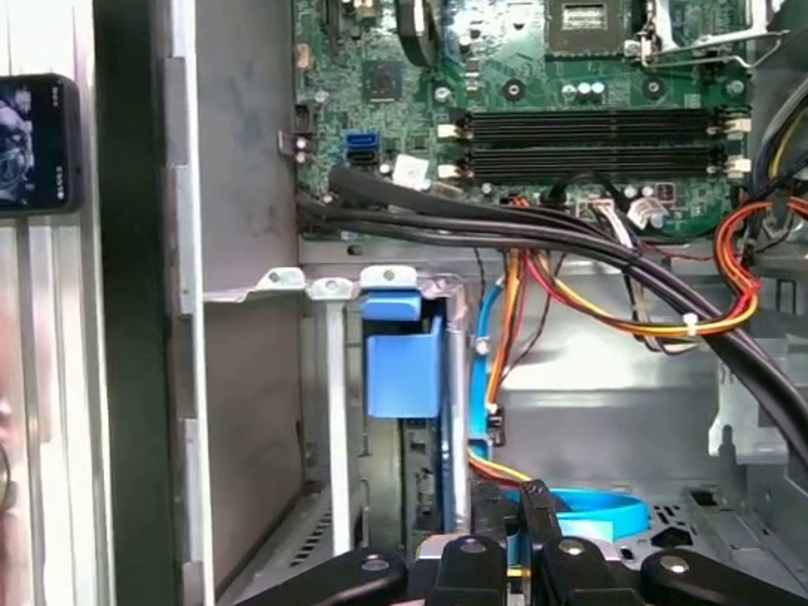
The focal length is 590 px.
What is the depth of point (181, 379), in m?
0.177
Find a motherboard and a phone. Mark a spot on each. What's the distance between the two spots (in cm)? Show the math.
Motherboard: pixel (470, 63), depth ≈ 31.9 cm
Phone: pixel (40, 129), depth ≈ 33.5 cm
Offset in the image plane ≈ 25.0 cm
Depth offset = 33.5 − 31.9 = 1.6 cm
Total distance = √(offset in the image plane² + depth offset²) = √(25.0² + 1.6²) = 25.1 cm
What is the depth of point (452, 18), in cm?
32.1
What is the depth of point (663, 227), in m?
0.319
